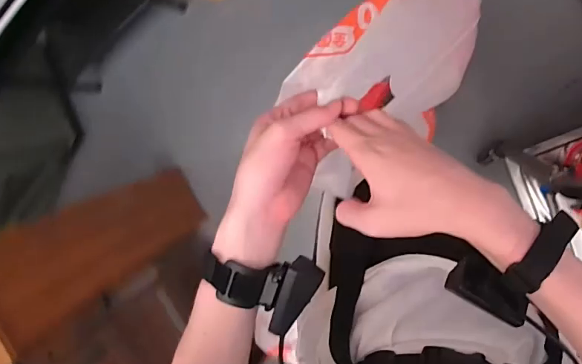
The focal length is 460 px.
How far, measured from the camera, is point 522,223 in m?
0.29

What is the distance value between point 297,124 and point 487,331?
0.25 m

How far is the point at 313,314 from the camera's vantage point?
1.586 feet

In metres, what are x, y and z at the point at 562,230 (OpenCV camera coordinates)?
(0.201, 0.035, 0.297)

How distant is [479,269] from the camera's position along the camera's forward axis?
1.060 ft

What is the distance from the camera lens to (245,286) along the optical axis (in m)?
0.38

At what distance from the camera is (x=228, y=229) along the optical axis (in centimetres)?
37.2

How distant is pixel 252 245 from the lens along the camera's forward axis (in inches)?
14.81

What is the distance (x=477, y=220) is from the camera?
299 millimetres

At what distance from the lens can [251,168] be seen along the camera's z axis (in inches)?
14.43

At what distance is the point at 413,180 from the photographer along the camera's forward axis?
1.053 feet

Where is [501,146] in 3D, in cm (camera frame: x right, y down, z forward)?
(55.9, -10.5, 113.4)

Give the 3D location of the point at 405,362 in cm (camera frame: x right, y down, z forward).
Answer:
(9.5, 15.8, 37.1)
